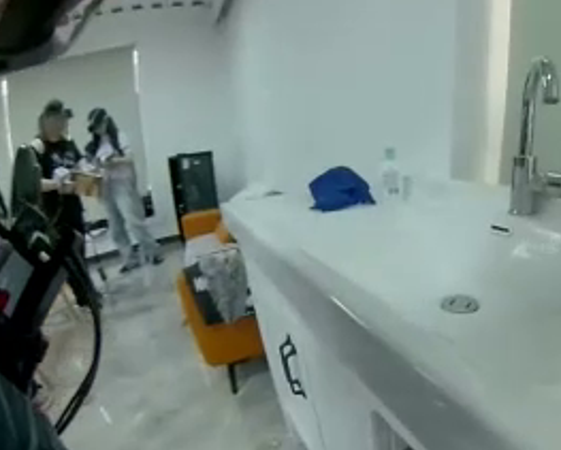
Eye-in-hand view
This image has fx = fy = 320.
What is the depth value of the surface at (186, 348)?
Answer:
~175.7 centimeters.
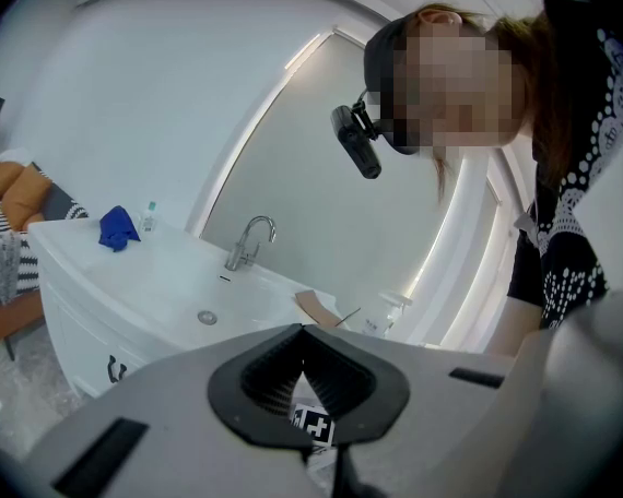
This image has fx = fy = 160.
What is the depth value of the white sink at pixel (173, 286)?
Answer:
~35.7 centimeters.
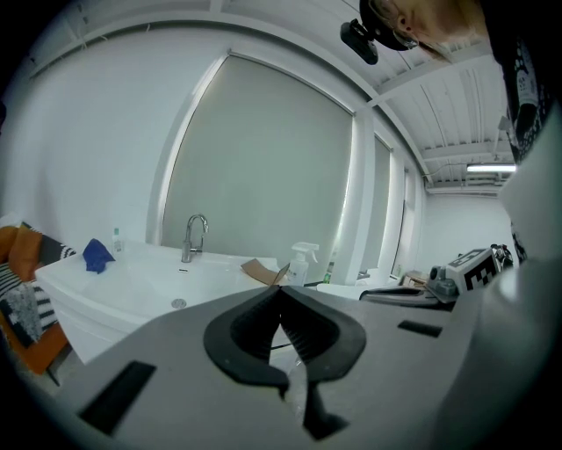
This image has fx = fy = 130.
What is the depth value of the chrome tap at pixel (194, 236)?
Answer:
~79.0 centimeters.
